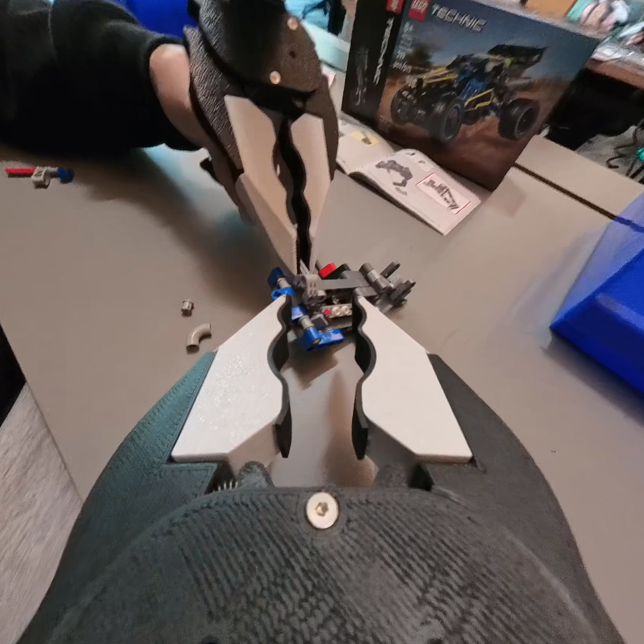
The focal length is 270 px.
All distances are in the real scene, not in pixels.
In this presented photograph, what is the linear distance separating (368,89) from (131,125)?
305 millimetres

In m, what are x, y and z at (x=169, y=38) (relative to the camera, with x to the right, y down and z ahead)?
(-0.104, -0.193, 0.184)

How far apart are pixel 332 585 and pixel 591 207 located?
0.530 m

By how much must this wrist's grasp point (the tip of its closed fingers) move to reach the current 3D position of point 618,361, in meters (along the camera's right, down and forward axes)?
(0.219, 0.044, 0.047)

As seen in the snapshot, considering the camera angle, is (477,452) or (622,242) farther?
(622,242)

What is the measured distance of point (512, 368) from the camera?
20.7cm

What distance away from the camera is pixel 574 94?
1.153m

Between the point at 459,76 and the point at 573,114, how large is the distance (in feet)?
4.946

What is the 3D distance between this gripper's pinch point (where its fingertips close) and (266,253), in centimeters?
10.6

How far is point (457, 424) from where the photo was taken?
0.069m

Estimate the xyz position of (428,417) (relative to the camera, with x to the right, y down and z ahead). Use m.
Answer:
(0.028, 0.025, 0.071)

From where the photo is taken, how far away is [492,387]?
0.195m

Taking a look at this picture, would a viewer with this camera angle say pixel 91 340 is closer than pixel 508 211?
Yes

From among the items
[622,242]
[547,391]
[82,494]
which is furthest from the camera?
[622,242]

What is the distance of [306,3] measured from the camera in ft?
12.047

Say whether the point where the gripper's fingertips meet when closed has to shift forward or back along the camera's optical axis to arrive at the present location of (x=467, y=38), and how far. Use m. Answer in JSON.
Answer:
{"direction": "forward", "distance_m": 0.128}

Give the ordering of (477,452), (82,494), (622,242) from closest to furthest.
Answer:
(477,452) → (82,494) → (622,242)

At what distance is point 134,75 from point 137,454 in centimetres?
26.1

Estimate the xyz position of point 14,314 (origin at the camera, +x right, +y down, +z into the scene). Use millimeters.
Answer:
(-196, -5, 173)

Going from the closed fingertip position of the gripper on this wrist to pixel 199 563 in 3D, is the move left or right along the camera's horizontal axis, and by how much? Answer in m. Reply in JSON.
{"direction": "left", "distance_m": 0.020}

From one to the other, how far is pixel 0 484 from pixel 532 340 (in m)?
0.387

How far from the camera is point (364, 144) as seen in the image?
354mm

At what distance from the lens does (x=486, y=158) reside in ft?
1.089

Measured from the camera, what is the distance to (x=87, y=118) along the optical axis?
22.2cm

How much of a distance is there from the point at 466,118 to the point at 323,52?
44.6 centimetres

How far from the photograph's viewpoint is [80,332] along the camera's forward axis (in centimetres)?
17.3

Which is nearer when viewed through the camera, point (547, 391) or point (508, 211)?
point (547, 391)
